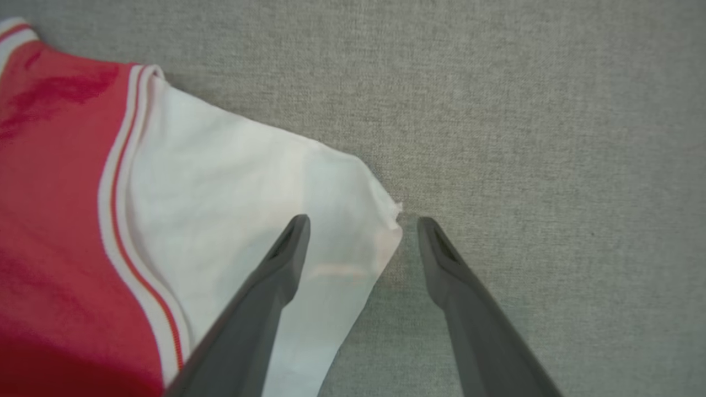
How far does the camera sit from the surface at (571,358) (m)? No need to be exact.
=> Approximately 0.13 m.
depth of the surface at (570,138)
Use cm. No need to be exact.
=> Depth: 12 cm.
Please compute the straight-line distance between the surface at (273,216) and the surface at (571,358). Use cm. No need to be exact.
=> Somewhere around 16 cm.
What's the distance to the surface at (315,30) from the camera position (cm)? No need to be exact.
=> 12 cm, roughly.
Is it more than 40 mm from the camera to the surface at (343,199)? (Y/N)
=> Y
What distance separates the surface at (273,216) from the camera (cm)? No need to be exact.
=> Somewhere near 11 cm.
